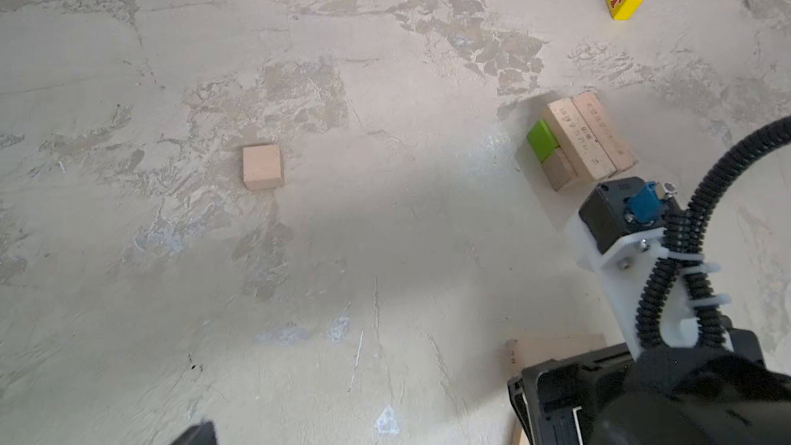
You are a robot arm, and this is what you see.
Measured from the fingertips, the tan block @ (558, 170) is 307 mm away.
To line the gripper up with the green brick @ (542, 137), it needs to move 131 mm right.
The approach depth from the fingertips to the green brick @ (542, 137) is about 285 mm.
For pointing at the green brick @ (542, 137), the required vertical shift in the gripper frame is down.
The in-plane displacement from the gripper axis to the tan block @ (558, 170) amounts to 142 mm right and 67 mm down.
